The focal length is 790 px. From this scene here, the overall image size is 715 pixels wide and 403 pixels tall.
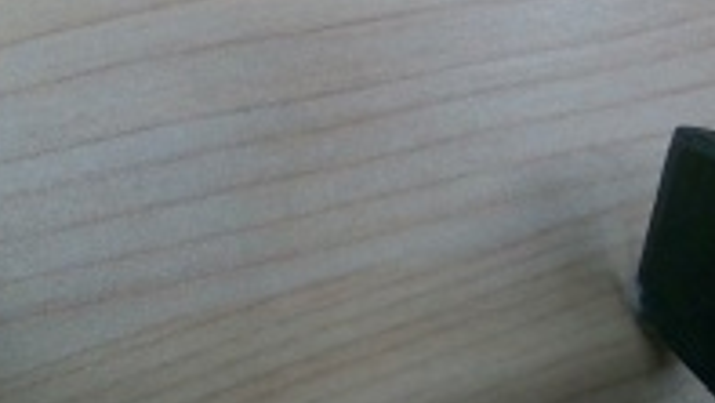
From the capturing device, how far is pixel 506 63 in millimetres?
119

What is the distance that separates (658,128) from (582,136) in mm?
11

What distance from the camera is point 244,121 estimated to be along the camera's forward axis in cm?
10.8

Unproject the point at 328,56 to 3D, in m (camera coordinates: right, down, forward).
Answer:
(-0.004, -0.021, 0.114)

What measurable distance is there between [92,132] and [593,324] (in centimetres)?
7.0

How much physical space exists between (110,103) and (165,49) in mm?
12

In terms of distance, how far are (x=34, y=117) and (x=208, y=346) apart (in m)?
0.039

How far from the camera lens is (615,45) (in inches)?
4.89

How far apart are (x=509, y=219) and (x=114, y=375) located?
0.055 meters

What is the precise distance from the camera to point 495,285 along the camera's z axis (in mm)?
108

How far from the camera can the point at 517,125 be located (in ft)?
0.382

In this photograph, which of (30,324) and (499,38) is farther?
(499,38)

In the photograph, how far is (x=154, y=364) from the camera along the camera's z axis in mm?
96

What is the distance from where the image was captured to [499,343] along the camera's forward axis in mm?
106

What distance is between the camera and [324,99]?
112mm

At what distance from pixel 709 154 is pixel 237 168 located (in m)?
0.054

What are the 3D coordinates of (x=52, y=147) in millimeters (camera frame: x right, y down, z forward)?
(-41, -7, 102)

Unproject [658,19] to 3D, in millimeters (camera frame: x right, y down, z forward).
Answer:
(44, -28, 127)

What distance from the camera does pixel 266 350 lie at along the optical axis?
3.91 inches

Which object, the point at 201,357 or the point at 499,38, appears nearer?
the point at 201,357

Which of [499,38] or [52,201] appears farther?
[499,38]
